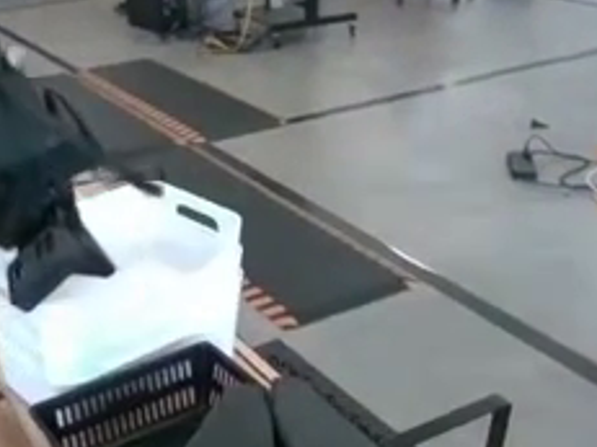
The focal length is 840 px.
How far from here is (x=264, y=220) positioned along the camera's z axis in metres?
3.109

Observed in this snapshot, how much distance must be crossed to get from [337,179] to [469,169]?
0.557 m

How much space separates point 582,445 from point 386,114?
2419 millimetres

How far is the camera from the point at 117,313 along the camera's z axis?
2.130 feet

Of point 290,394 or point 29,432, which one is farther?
point 29,432

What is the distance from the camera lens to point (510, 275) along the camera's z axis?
109.88 inches

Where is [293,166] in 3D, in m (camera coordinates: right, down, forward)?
(-0.037, -0.234, 3.581)

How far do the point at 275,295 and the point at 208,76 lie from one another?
2473mm

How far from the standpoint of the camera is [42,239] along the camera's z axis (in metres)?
0.565

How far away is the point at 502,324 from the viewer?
2.510m

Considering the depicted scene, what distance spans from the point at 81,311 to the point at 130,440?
0.357 ft

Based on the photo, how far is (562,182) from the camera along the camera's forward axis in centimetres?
347.5

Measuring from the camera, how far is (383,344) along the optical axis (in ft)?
7.832

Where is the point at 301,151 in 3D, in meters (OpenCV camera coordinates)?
(-0.006, -0.314, 3.770)

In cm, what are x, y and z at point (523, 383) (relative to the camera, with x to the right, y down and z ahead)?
(56.9, 41.9, 224.7)

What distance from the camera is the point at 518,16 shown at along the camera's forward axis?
5.789 meters

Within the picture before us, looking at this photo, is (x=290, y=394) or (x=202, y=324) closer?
(x=290, y=394)

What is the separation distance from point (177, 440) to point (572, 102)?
3.977m

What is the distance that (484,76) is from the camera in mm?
4738

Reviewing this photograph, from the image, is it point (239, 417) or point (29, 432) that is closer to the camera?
point (239, 417)

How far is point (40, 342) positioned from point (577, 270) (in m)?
2.467
